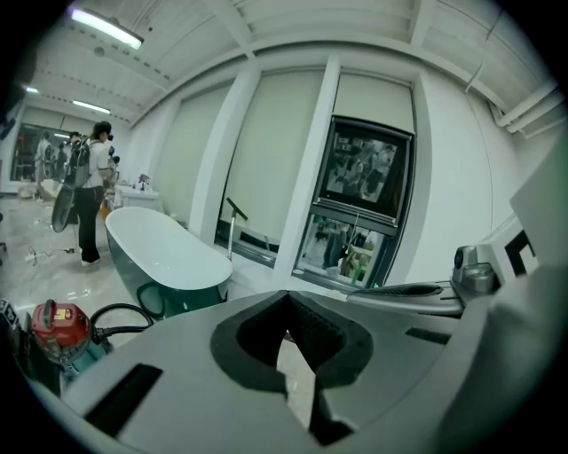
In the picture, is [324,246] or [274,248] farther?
[274,248]

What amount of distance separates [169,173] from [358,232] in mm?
2603

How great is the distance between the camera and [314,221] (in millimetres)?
1176

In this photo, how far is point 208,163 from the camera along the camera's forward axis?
43.60 inches

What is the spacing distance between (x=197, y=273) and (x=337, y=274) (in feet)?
4.012

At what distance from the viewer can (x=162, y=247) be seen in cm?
105.5

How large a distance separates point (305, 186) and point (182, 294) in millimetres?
920

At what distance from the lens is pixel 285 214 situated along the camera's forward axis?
1089 mm

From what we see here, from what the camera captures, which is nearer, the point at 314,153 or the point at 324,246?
the point at 314,153

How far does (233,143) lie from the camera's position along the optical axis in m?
1.203

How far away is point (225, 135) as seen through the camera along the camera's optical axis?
1081 mm

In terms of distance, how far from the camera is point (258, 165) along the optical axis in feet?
3.791

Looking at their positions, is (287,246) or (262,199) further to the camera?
(262,199)

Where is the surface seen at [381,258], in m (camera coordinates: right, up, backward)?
(0.841, -0.290, -1.011)

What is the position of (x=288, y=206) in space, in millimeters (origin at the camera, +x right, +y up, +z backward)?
(30, 157, -1076)

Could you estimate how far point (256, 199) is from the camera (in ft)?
3.853

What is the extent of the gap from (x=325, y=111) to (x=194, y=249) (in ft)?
5.080
